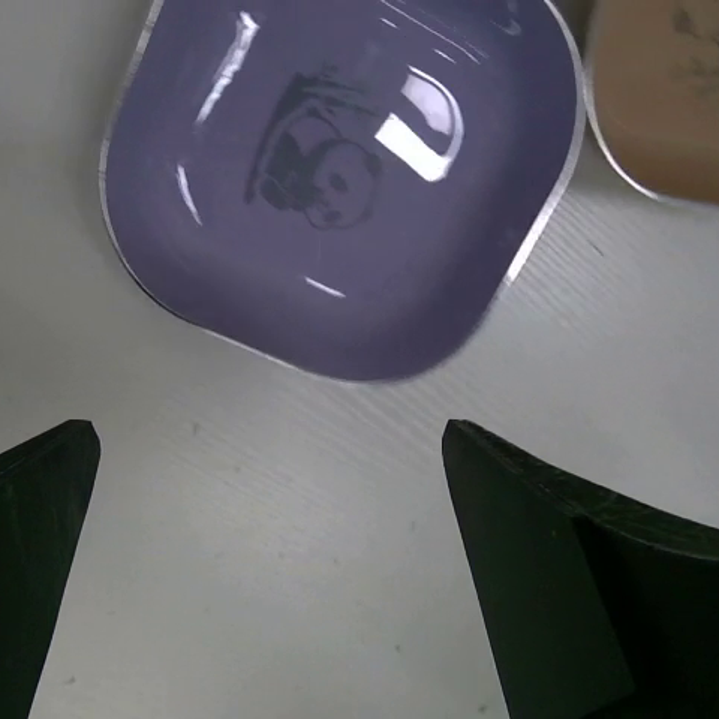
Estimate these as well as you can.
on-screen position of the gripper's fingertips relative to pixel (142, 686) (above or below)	above
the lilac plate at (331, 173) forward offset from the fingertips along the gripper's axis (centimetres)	11
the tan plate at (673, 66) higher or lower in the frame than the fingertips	higher
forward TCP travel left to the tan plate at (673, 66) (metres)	0.15
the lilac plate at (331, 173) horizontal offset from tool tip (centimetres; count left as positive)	-2
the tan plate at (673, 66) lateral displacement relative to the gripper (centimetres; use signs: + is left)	-15
